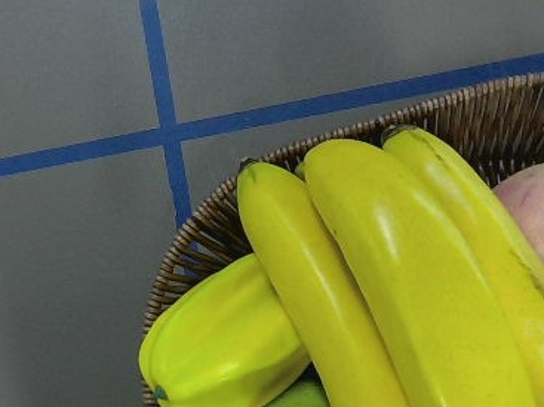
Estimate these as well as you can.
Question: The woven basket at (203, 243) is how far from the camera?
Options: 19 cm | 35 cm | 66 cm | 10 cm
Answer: 35 cm

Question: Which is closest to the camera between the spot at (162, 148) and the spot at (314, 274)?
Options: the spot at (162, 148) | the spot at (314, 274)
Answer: the spot at (314, 274)

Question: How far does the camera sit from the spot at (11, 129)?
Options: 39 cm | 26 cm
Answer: 39 cm

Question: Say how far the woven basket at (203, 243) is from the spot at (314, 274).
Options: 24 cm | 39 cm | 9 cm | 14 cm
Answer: 9 cm

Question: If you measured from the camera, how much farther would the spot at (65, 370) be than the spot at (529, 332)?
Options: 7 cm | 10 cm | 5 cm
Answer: 10 cm

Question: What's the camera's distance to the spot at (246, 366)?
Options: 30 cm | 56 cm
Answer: 30 cm

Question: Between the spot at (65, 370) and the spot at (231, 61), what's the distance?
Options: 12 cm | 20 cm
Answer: 20 cm

